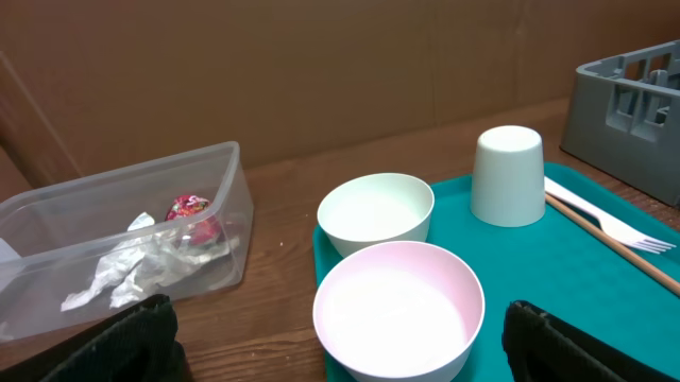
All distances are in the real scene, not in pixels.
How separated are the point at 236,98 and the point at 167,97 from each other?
4.43 inches

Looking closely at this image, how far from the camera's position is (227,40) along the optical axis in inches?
20.79

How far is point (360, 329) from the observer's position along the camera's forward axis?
0.270 m

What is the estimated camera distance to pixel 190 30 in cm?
51.8

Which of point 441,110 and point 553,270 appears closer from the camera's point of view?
point 553,270

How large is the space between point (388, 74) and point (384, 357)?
44.9 cm

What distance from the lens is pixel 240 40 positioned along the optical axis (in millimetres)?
529

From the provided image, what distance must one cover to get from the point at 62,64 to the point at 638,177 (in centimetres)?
78.8

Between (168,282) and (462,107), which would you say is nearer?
(168,282)

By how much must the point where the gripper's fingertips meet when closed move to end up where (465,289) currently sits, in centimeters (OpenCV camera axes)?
(9.1, 3.6, 15.3)

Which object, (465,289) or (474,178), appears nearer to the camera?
(465,289)

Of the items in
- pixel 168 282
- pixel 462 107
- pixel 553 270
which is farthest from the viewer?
pixel 462 107

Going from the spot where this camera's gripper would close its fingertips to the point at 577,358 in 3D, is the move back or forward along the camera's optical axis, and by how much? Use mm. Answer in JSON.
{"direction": "back", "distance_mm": 27}

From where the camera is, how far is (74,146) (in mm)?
599

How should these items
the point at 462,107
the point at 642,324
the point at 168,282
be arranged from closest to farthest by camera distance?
1. the point at 642,324
2. the point at 168,282
3. the point at 462,107

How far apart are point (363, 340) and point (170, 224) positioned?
19.3cm

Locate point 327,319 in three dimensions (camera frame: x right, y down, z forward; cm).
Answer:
(-1.0, 9.5, 25.5)

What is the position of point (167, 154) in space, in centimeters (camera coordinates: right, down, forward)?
(-31.1, -6.8, 61.5)

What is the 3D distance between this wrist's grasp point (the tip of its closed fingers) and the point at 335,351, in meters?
0.154

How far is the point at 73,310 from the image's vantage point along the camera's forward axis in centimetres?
35.3

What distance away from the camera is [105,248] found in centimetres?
31.1

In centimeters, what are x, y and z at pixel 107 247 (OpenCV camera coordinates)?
(-21.2, 5.1, 31.1)

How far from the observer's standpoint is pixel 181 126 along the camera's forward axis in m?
0.590

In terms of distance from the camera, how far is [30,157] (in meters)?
0.604

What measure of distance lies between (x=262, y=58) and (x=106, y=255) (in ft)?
1.197

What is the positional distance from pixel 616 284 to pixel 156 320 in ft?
1.060

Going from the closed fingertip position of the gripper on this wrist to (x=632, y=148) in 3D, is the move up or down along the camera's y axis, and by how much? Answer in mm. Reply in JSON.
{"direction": "up", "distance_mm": 80}
